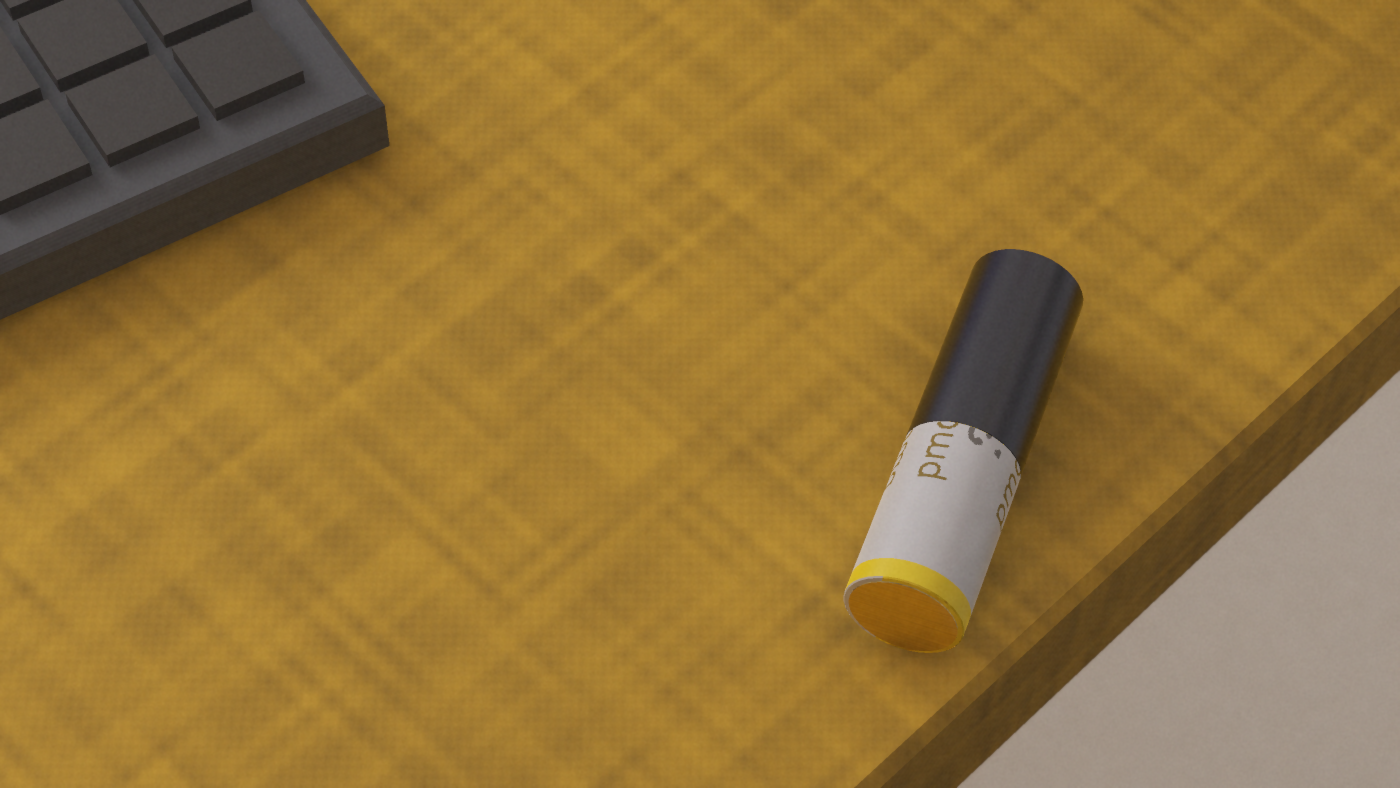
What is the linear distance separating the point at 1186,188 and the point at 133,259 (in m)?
0.174

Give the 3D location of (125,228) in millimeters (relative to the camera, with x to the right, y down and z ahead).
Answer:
(-91, -26, 438)

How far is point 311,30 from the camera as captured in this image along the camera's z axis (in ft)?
1.503

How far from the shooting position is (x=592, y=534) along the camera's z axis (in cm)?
41.6

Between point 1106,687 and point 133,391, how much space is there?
97.5cm

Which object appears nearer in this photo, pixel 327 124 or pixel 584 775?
pixel 584 775

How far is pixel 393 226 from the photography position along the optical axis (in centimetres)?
45.1

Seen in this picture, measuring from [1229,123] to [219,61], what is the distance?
17.0 cm

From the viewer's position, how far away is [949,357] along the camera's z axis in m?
0.417

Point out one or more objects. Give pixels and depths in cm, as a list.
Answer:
- battery [964, 453]: 40.3 cm

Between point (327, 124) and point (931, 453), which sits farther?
point (327, 124)

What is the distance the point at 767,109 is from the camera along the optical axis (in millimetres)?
468

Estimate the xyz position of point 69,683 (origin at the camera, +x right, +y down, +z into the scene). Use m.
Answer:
(-0.092, 0.042, 0.400)

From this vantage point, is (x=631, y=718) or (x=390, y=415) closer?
(x=631, y=718)

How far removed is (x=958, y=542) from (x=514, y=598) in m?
0.067

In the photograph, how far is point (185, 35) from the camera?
1.496 feet

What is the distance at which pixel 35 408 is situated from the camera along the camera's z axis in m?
0.429

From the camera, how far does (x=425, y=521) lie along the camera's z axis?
41.7 centimetres
